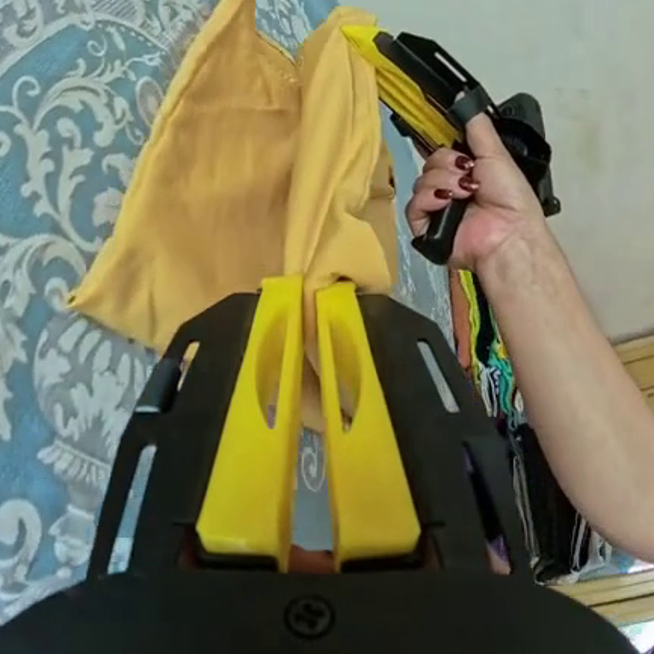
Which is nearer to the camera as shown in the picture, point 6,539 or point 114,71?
point 6,539

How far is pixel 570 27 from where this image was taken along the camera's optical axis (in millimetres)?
1160

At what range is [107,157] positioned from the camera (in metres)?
0.302

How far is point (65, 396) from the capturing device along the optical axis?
233 mm

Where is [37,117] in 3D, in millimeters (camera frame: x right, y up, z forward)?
(-208, 148, 239)

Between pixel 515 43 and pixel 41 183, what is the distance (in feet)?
5.345

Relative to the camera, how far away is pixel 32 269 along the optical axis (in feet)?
0.748

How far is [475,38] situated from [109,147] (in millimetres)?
1475

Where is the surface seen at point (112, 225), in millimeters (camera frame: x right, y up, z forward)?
(-167, 78, 301)

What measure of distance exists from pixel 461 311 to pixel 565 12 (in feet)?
4.049

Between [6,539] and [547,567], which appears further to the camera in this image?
[547,567]

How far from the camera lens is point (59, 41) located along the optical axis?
25.8 cm

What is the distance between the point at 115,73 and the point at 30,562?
39.0 centimetres

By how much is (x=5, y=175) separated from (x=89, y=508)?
0.713 ft

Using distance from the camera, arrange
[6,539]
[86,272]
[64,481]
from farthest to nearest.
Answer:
[86,272]
[64,481]
[6,539]

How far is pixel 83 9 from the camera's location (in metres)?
0.282

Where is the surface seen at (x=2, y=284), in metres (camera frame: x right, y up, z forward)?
(-0.192, 0.022, 0.206)

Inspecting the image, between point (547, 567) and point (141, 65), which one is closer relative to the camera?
point (141, 65)

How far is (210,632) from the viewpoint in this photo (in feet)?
0.158

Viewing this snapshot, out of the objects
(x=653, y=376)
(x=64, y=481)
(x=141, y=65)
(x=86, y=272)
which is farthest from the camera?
(x=653, y=376)

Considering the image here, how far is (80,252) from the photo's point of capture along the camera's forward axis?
267mm

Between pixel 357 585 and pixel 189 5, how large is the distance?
626 mm

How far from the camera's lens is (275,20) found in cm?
69.6
